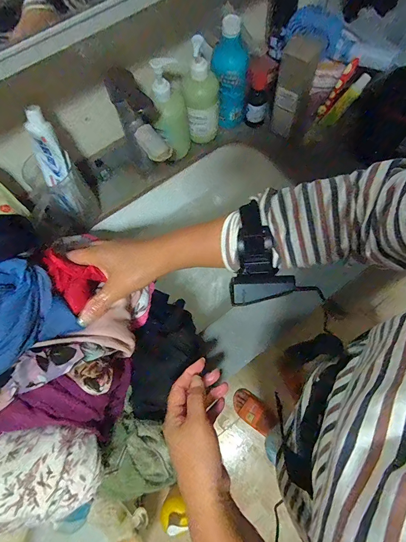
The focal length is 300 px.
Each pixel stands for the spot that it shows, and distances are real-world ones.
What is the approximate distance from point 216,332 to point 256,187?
1.310ft

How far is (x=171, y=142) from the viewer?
0.570 metres

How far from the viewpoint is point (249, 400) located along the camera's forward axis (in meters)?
1.166

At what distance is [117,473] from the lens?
38.1cm

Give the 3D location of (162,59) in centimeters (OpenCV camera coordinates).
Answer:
(-6.1, -32.2, 45.9)

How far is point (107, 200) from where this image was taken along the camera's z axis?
2.054ft

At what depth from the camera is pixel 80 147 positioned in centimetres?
55.2

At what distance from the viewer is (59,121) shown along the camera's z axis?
0.508 metres

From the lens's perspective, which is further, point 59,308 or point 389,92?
point 389,92

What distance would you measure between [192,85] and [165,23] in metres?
0.106

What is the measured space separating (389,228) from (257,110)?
1.476 feet

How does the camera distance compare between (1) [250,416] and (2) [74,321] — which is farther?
(1) [250,416]

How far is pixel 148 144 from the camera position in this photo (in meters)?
0.483

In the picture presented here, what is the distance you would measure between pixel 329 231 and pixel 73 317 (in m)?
0.282

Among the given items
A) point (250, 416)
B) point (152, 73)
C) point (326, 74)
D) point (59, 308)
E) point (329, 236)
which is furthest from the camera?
point (250, 416)

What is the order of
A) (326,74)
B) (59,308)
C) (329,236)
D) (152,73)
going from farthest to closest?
(326,74) > (152,73) > (59,308) > (329,236)

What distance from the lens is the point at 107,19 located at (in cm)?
40.8

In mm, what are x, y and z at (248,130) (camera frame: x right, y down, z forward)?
(95, -294, 634)

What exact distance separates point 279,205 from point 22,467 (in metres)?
0.359

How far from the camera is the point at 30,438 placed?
30.8cm

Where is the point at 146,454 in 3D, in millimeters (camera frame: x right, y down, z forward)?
(-72, 232, 383)

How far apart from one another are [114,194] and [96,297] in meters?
0.345
